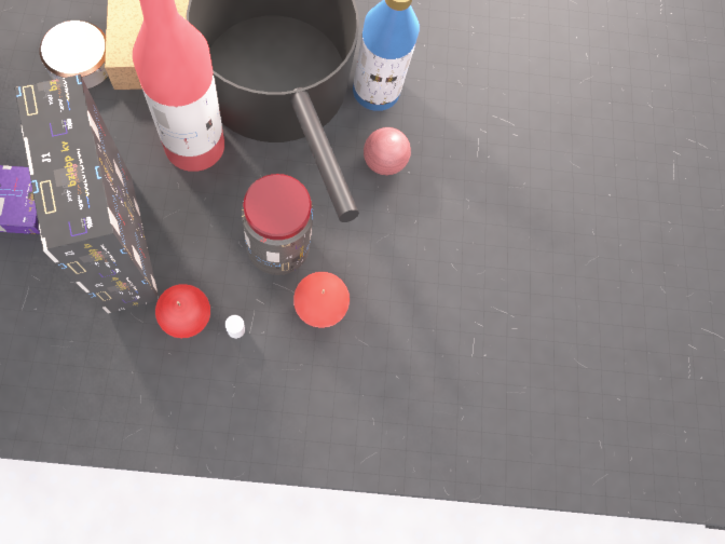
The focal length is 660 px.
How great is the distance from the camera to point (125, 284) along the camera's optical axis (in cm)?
67.7

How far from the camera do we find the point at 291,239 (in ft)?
2.24

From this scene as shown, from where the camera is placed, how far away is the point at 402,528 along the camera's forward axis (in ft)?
4.38

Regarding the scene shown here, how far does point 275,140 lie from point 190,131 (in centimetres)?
13.8

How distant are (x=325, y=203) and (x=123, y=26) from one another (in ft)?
1.10

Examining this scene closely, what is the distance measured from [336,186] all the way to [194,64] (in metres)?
0.18

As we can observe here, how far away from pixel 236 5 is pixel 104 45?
0.18 metres

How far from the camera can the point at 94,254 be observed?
0.58m

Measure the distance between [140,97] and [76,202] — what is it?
326 millimetres

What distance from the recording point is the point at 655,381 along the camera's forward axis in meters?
0.80

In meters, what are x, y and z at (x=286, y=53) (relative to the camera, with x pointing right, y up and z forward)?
(-0.102, 0.292, 0.877)

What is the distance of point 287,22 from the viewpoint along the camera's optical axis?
35.11 inches

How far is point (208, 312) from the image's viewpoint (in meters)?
0.73

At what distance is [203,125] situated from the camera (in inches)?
28.63

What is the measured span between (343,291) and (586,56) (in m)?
0.50

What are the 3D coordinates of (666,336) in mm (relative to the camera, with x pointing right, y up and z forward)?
(368, -78, 821)

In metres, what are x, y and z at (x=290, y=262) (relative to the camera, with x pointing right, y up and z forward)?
(-0.082, 0.010, 0.748)

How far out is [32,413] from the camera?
2.320 feet
